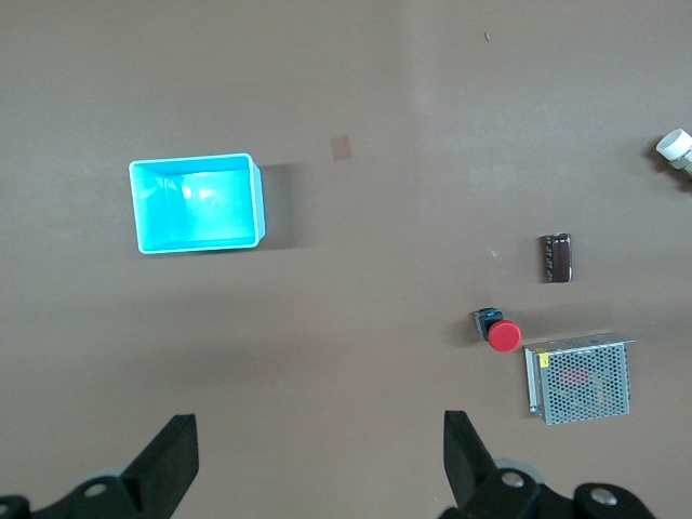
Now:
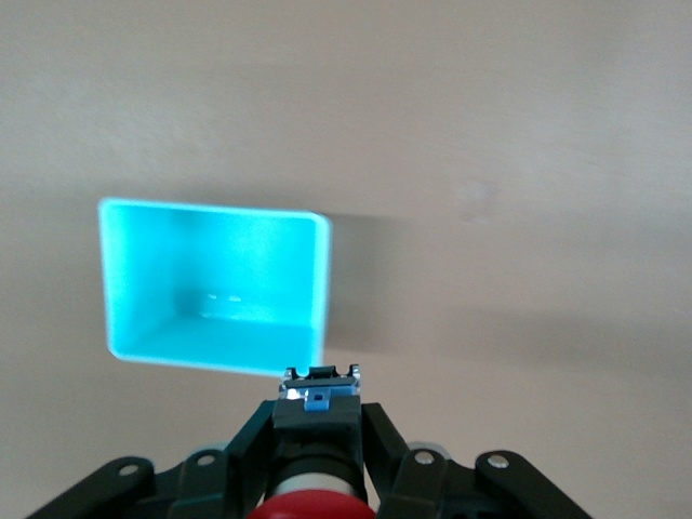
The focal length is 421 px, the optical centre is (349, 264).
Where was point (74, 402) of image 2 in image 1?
[109, 316]
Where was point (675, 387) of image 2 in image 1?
[474, 240]
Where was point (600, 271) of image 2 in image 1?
[417, 178]
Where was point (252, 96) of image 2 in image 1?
[207, 105]
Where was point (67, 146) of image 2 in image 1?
[98, 147]
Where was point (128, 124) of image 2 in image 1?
[135, 130]
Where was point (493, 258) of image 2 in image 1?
[356, 179]
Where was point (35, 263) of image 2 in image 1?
[79, 224]
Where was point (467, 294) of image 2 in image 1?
[346, 202]
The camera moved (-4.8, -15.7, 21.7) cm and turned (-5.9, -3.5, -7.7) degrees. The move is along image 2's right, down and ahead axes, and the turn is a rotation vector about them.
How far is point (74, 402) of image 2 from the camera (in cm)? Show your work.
In image 1: (109, 316)
Lens distortion: small
Without the rotation = (109, 316) rotated by (5.9, 3.5, 7.7) degrees = (141, 242)
Disparity in y = 242 − 402 = -160 px
Pixels from centre = 242 − 264 = -22 px
Depth = (focal length × move down − pixels from centre × move ahead) ÷ disparity = (421 × (-15.7) − (-22) × 21.7) ÷ (-160) = (-6609.7 − (-477.4)) ÷ (-160) = -6132.3 ÷ (-160) = 38.3 cm
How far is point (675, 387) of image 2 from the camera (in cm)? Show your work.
In image 1: (474, 240)
Lens distortion: small
Without the rotation = (474, 240) rotated by (5.9, 3.5, 7.7) degrees = (509, 215)
Disparity in y = 215 − 387 = -172 px
Pixels from centre = 215 − 264 = -49 px
Depth = (focal length × move down − pixels from centre × move ahead) ÷ disparity = (421 × (-15.7) − (-49) × 21.7) ÷ (-172) = (-6609.7 − (-1063.3)) ÷ (-172) = -5546.4 ÷ (-172) = 32.2 cm
